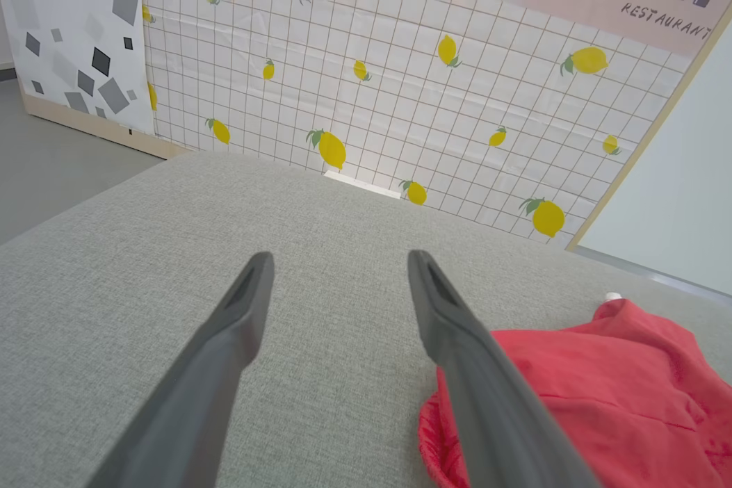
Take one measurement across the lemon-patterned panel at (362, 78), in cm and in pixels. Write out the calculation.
True size ≈ 120.1 cm
Edges: (154, 22), (633, 151)
Size in pixels = √((633 − 154)² + (151 − 22)²) = 496 px
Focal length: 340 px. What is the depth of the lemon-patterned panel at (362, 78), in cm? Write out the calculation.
Depth = focal length × true size / size in pixels = 340 × 120.1 / 496 = 82.3 cm
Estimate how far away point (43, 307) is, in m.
0.21
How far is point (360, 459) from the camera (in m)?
0.17
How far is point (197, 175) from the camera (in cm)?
38.8
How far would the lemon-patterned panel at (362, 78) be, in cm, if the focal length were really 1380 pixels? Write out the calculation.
Depth = focal length × true size / size in pixels = 1380 × 120.1 / 496 = 334.1 cm
